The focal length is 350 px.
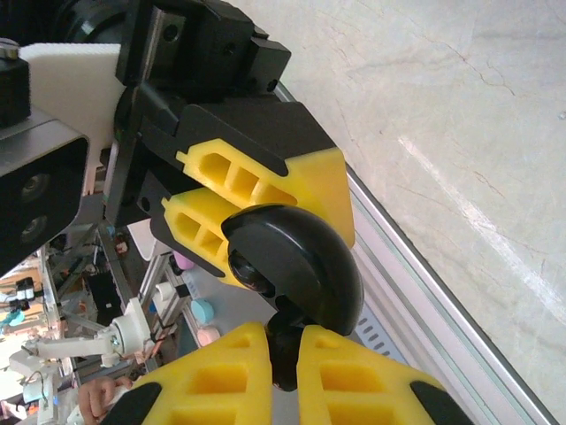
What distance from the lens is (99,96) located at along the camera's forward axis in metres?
0.123

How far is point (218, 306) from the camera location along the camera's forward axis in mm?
687

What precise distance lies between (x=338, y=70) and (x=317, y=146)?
31.3cm

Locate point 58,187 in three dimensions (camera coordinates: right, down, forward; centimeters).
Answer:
(-6.8, -0.8, 10.6)

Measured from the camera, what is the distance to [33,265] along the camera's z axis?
9.980 ft

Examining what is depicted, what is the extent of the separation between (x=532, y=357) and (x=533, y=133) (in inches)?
7.22

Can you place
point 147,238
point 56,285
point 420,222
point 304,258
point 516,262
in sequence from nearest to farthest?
point 304,258
point 516,262
point 420,222
point 147,238
point 56,285

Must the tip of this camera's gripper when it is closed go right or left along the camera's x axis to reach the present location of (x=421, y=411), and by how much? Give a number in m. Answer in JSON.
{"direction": "right", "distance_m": 0.021}

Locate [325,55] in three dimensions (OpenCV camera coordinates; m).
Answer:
(0.054, -0.185, 0.404)

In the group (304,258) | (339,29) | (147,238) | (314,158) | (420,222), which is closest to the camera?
(304,258)

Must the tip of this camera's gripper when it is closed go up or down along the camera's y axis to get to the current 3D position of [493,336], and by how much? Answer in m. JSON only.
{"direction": "down", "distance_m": 0.075}

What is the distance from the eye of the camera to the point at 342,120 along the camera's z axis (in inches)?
15.70

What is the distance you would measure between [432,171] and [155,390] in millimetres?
324

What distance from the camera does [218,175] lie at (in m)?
0.117

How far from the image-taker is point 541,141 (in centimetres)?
26.2

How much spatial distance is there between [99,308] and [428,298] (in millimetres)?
3069

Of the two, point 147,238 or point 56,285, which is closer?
point 147,238

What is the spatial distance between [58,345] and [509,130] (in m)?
1.046

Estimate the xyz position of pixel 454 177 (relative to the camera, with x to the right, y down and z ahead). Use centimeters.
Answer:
(15.9, -3.3, 31.4)

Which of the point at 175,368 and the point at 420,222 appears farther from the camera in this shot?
the point at 420,222

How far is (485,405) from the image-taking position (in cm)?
32.2

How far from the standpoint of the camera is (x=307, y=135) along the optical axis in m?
0.123

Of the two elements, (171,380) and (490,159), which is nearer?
(171,380)

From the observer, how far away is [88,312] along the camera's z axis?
305.8 centimetres

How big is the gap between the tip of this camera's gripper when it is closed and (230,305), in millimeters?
581

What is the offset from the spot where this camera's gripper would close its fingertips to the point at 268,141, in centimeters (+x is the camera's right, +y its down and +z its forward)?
(-0.5, -5.7, 1.5)

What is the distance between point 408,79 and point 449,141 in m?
0.074
